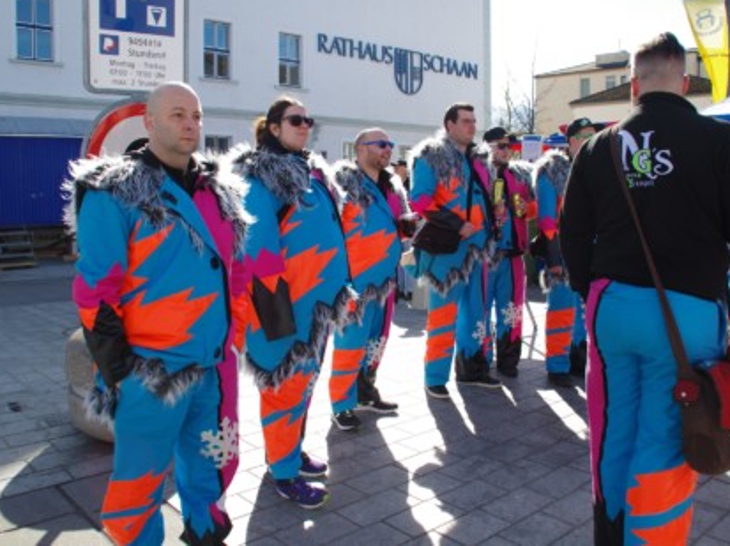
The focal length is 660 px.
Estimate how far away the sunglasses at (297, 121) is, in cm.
287.4
